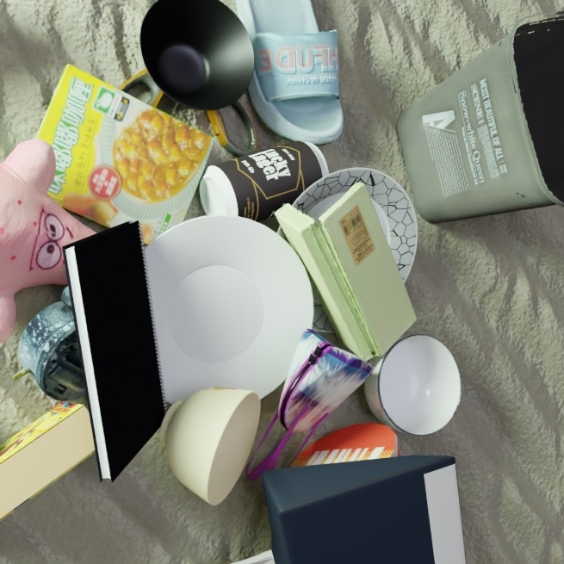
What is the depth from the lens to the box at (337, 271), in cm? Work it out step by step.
Opposite edges: (325, 212), (382, 356)
Real size across the line of sight ≈ 16.4 cm
Size in the image = √((382 − 325)² + (356 − 212)²) = 155 px
Focal length ≈ 790 px
Depth = focal length × real size / size in the image = 790 × 16.4 / 155 = 83.6 cm
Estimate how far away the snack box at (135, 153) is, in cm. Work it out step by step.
Opposite edges: (41, 121), (193, 197)
Real size across the line of sight ≈ 17.2 cm
Size in the image = √((193 − 41)² + (197 − 121)²) = 170 px
Depth = focal length × real size / size in the image = 790 × 17.2 / 170 = 79.9 cm
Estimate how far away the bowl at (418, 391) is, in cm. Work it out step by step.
Opposite edges: (415, 334), (415, 435)
Real size across the line of sight ≈ 11.6 cm
Size in the image = 435 − 334 = 101 px
Depth = focal length × real size / size in the image = 790 × 11.6 / 101 = 90.7 cm
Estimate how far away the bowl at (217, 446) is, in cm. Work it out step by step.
Opposite edges: (214, 387), (214, 505)
Real size across the line of sight ≈ 11.8 cm
Size in the image = 505 − 387 = 118 px
Depth = focal length × real size / size in the image = 790 × 11.8 / 118 = 79.0 cm
